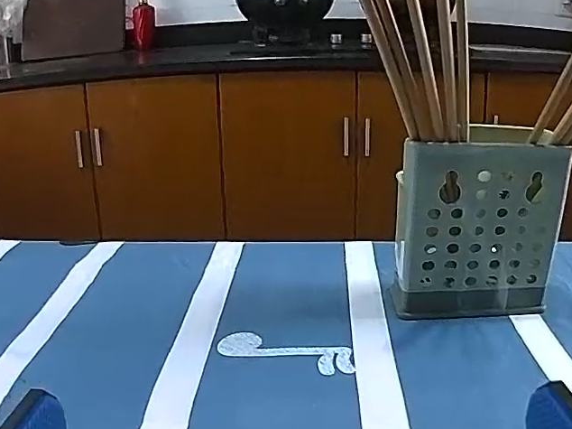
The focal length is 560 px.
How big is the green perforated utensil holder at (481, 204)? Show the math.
Actual size: about 15.2 cm
Edges: (479, 315), (488, 125)
Size in pixels = sqrt((488 - 479)^2 + (315 - 125)^2) = 190 px
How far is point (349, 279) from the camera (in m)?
0.495
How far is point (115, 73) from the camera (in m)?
1.422
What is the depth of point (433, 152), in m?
0.373
